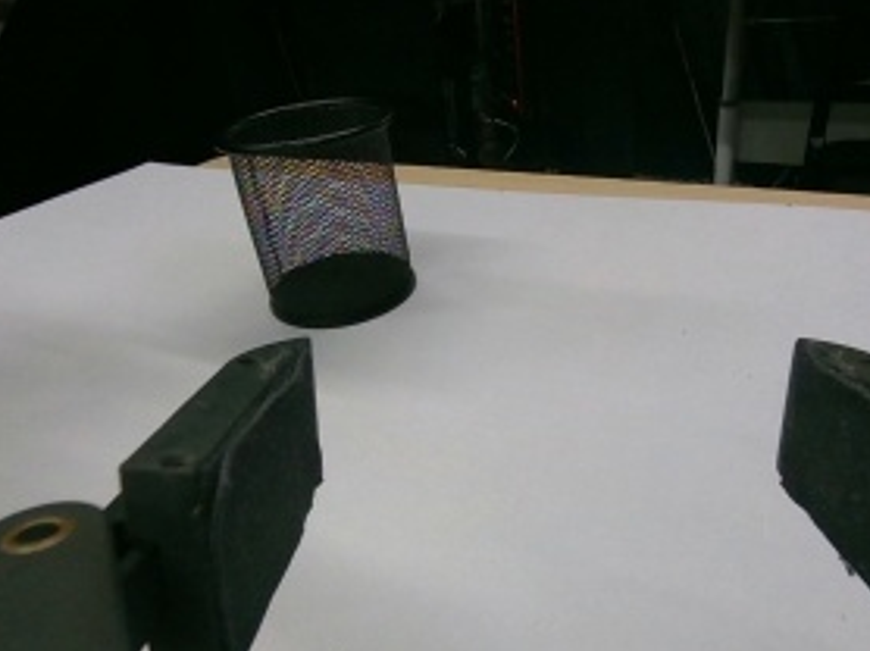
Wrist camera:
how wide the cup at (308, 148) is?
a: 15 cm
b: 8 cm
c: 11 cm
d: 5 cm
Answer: b
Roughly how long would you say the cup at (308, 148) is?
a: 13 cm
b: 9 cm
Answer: a
